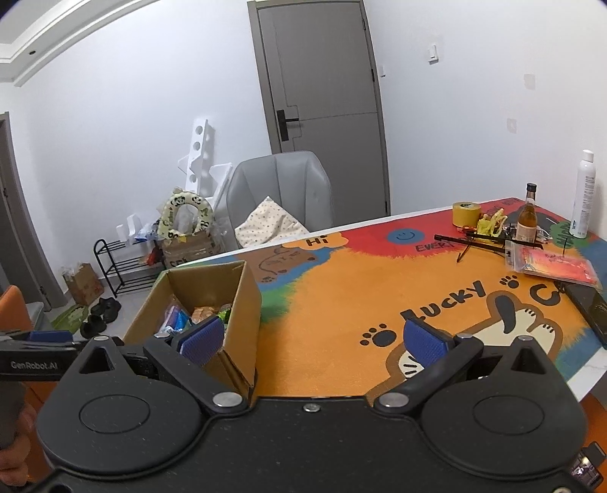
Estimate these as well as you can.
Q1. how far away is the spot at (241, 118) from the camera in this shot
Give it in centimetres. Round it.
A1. Maybe 187cm.

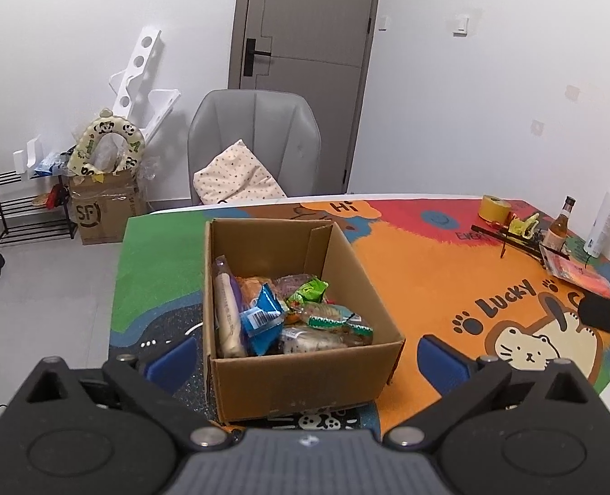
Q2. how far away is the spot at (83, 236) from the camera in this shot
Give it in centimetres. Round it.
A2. Maybe 164cm.

